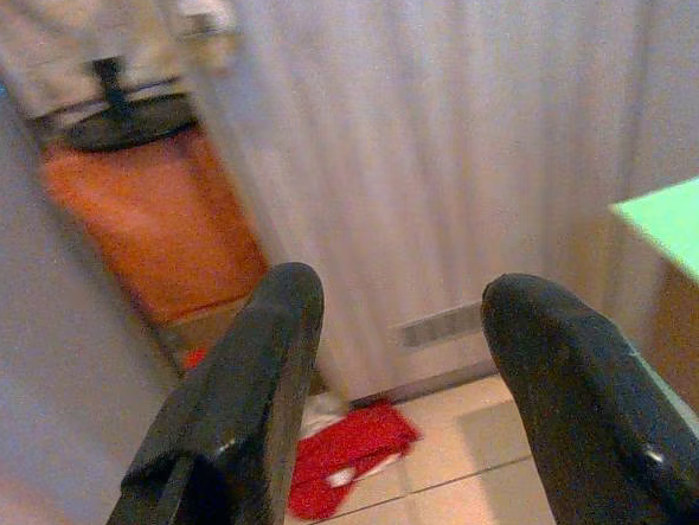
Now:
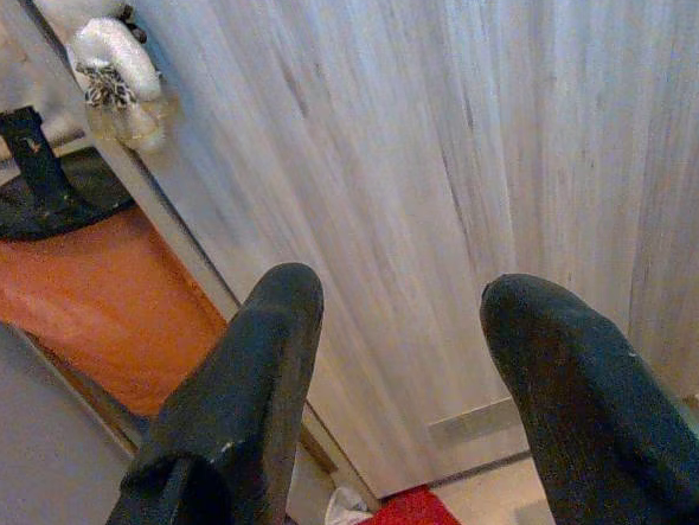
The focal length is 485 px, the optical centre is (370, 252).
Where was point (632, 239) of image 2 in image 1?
[534, 176]
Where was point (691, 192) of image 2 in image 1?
[572, 142]
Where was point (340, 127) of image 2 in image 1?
[334, 72]
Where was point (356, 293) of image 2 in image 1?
[338, 200]
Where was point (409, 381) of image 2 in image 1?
[375, 284]
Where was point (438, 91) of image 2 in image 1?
[397, 53]
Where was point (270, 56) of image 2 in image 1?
[294, 21]
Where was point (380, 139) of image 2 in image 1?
[359, 83]
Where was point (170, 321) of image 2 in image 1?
[198, 227]
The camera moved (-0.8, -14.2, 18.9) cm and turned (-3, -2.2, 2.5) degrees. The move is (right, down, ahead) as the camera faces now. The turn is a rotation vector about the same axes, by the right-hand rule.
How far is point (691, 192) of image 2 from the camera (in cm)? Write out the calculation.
Match in image 1: (572, 142)
Lens distortion: small
Without the rotation = (572, 142) rotated by (3, 2.2, -2.5) degrees = (591, 103)
Shift in x = 591 − 691 = -100 px
Pixels from centre = 591 − 370 = 221 px
Depth = (focal length × move right − pixels from centre × move ahead) / shift = (485 × (-0.8) − 221 × 18.9) / (-100) = (-388 − 4176.9) / (-100) = -4564.9 / (-100) = 45.6 cm
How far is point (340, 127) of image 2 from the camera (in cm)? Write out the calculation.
Match in image 1: (334, 72)
Lens distortion: small
Without the rotation = (334, 72) rotated by (3, 2.2, -2.5) degrees = (344, 44)
Shift in y = 44 − 127 = -83 px
Pixels from centre = 44 − 252 = -208 px
Depth = (focal length × move down − pixels from centre × move ahead) / shift = (485 × (-14.2) − (-208) × 18.9) / (-83) = (-6887 − (-3931.2)) / (-83) = -2955.8 / (-83) = 35.6 cm
